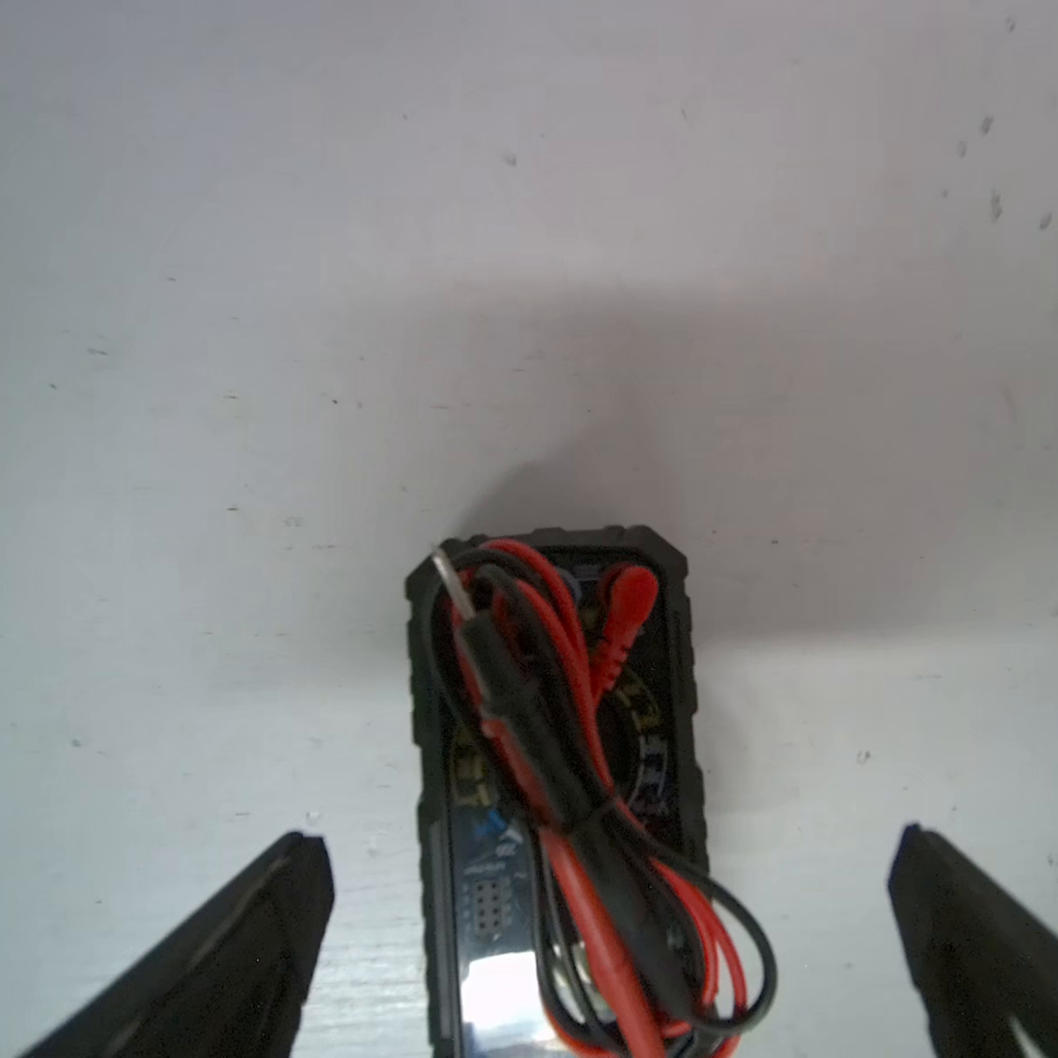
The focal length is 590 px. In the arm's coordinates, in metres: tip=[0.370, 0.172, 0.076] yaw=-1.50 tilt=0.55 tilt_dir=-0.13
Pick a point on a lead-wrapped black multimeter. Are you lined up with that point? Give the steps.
Lead-wrapped black multimeter: at (488, 1019)
Spot straight below the gripper: (598, 820)
Offset right in the image: about -0.020 m
Offset up in the image: about -0.041 m
Image right, in the arm's axes = (cos(yaw), sin(yaw)) = (cos(-1.50), sin(-1.50)) = (0.071, -0.997)
Image up, in the arm's axes = (-sin(yaw), cos(yaw)) = (0.997, 0.071)
Move = offset right * image right + offset up * image up = -0.020 * (0.071, -0.997) + (-0.041) * (0.997, 0.071) = (-0.042, 0.017) m
Goal = tip + move = (0.370, 0.172) + (-0.042, 0.017) = (0.328, 0.189) m
Distance to move = sqrt((-0.042)^2 + 0.017^2) = 0.045 m
Lined up (within 0.02 m)? 0.045 >= 0.02, so no
